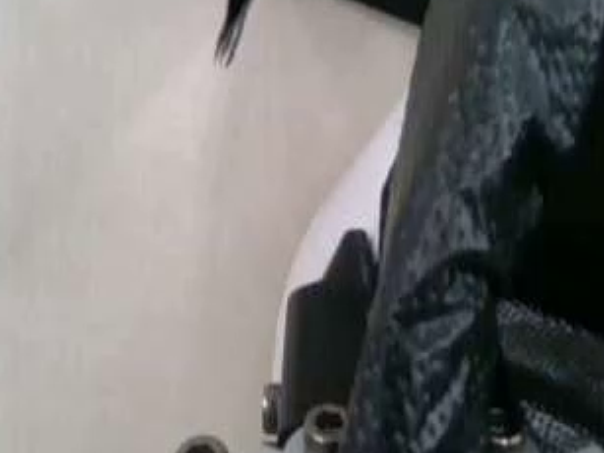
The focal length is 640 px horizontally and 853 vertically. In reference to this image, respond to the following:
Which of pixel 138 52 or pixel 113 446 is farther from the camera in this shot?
pixel 113 446

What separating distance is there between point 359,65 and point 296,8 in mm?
42

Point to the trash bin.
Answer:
(351, 215)

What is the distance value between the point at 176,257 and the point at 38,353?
0.105 meters

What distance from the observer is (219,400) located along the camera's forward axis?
1.478ft

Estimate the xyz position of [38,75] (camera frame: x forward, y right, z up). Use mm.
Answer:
(326, -132, 56)

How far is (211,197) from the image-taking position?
37.8 centimetres

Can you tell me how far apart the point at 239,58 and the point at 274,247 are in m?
0.095

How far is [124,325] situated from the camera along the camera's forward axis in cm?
41.1

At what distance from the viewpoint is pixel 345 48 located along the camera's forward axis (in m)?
0.347

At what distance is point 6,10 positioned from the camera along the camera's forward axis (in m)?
0.309

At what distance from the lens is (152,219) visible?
379 millimetres

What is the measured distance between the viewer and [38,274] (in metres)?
0.382

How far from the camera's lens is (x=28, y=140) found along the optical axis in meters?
0.342

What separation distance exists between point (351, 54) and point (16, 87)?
0.568ft

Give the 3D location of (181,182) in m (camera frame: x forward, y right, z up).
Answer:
(0.371, -0.069, 0.019)

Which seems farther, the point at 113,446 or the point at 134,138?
the point at 113,446
